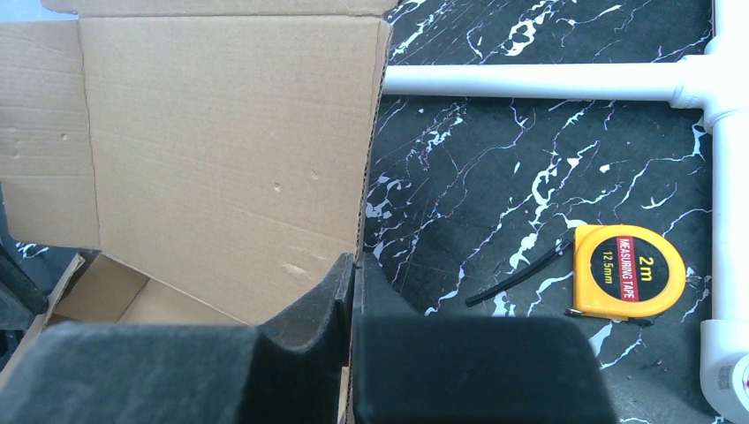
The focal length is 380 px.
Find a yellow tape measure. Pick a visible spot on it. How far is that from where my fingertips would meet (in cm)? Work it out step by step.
Where the fingertips would meet: pixel (354, 261), depth ≈ 14.9 cm
Yellow tape measure: pixel (630, 271), depth ≈ 22.3 cm
Ahead = object depth − fingertip depth = 22.3 − 14.9 = 7.4 cm
Right of the fingertips ≈ 15.7 cm
Down from the fingertips ≈ 1.5 cm
Total distance = √(ahead² + right² + down²) = √(7.4² + 15.7² + 1.5²) = 17.4 cm
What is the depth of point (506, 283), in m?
0.262
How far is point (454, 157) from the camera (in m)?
0.316
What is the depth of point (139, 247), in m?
0.283
